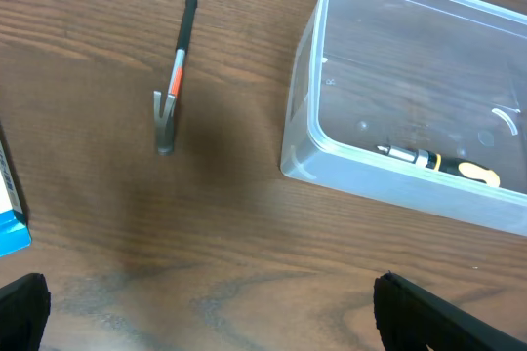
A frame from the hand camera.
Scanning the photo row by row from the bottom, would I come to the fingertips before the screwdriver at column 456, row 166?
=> yes
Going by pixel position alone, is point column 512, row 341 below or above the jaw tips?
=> below
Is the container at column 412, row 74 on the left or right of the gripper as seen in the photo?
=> right
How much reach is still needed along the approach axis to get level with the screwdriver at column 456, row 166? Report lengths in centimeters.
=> 22
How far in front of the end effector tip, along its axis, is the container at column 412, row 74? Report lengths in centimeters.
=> 32
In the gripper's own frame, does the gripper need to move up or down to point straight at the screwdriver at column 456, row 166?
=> down
